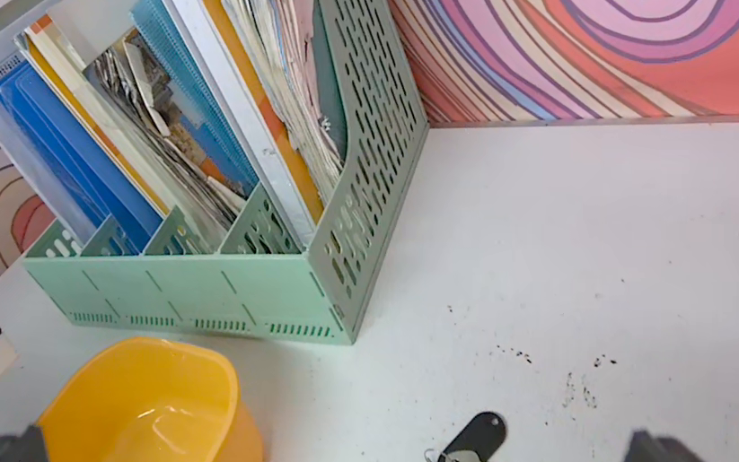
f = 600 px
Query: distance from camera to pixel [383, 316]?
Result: 19.2 in
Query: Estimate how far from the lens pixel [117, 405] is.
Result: 19.6 in
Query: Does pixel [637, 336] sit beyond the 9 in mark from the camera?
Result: yep
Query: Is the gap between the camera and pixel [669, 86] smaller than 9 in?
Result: nope
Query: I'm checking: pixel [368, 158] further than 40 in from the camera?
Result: nope
